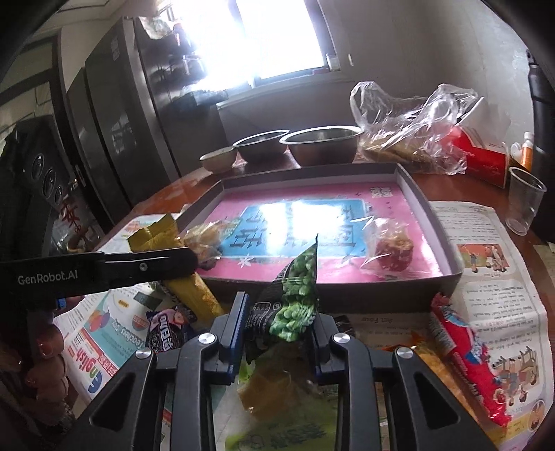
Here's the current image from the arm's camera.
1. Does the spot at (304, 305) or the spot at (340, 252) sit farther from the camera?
spot at (340, 252)
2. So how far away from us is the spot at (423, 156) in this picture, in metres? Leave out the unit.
0.289
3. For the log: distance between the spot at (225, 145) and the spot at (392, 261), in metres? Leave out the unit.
1.470
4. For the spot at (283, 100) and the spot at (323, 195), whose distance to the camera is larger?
spot at (283, 100)
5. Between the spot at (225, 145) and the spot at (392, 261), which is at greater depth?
spot at (225, 145)
